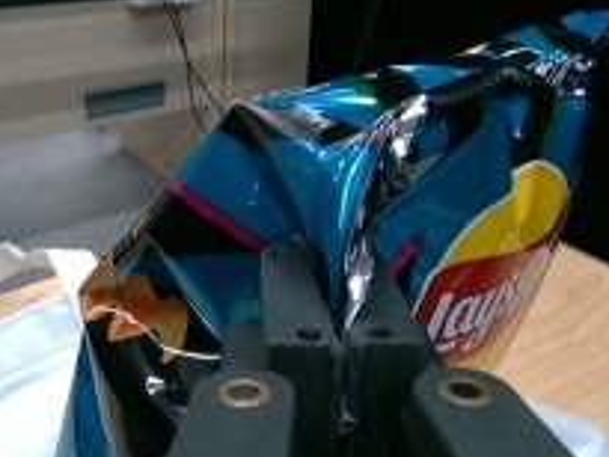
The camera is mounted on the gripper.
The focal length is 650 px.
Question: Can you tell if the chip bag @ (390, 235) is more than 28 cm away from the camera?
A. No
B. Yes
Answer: A

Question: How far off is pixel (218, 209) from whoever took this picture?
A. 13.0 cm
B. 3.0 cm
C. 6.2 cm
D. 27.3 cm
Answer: A

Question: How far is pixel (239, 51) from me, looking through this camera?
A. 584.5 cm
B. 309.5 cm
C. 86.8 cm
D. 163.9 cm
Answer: D

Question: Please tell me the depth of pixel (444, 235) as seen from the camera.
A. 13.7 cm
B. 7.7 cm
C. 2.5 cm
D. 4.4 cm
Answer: A

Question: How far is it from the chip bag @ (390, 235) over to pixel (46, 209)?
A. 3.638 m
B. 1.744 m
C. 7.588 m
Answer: B

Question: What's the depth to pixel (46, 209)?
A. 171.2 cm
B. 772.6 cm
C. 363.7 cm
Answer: A

